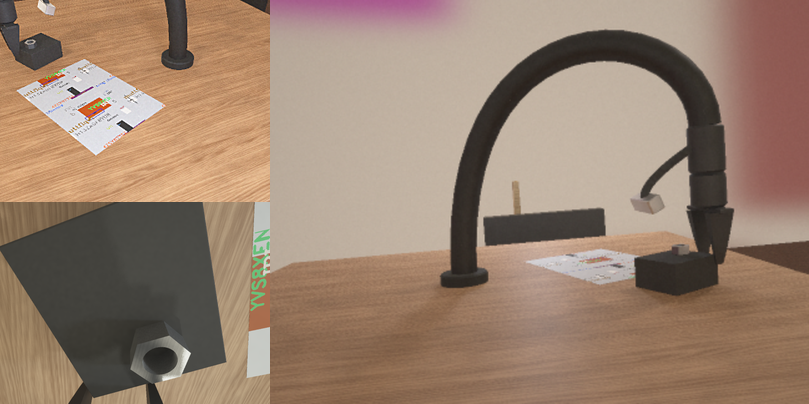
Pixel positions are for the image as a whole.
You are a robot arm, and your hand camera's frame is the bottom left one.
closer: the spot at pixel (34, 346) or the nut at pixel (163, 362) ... nut at pixel (163, 362)
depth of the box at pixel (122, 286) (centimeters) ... 7.9
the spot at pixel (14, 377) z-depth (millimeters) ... 163
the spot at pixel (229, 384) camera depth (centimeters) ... 17.6
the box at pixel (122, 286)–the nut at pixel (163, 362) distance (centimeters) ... 4.6
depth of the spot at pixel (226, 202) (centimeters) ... 11.0
